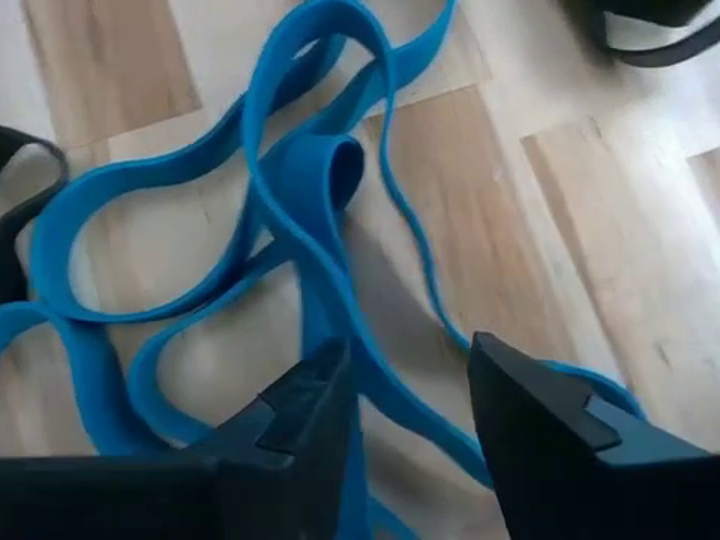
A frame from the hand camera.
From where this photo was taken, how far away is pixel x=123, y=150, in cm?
About 14.4 centimetres.
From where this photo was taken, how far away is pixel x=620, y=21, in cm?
About 15.1 centimetres.
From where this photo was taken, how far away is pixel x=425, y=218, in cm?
About 14.2 centimetres.
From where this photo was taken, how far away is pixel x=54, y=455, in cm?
About 12.9 centimetres.
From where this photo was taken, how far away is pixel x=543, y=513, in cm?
About 7.0 centimetres.
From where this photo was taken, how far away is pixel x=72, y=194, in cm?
About 12.9 centimetres.
